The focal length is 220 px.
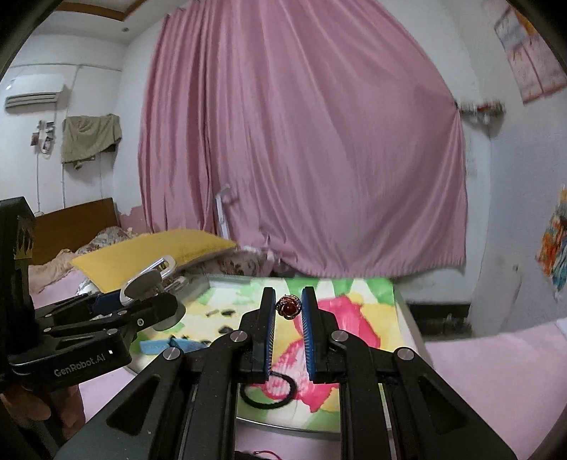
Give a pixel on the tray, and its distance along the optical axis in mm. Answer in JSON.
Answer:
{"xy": [400, 311], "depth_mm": 267}

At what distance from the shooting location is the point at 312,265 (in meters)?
1.351

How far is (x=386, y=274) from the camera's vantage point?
1.187 meters

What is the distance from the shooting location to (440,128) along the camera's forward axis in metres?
0.882

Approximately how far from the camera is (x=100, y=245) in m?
1.571

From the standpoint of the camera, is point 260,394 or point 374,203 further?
point 374,203

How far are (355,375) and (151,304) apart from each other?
0.136 meters

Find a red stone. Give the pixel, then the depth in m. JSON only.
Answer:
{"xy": [287, 307], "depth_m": 0.117}

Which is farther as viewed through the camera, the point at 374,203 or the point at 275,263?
the point at 275,263

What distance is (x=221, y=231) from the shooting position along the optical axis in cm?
145.7

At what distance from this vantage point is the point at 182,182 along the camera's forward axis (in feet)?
5.001

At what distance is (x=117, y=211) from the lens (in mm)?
2087

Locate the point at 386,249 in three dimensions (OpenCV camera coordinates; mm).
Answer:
(601, 108, 1170)

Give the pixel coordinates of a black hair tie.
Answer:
(267, 390)

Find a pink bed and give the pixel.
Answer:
(497,361)

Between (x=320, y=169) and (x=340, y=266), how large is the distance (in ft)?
1.939

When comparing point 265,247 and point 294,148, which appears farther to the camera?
point 265,247

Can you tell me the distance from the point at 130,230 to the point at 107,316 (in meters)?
2.547

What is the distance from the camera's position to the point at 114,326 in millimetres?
88

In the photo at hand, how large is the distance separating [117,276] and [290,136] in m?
1.102

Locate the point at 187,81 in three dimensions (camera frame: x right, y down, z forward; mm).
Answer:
(-722, -1124, 1250)
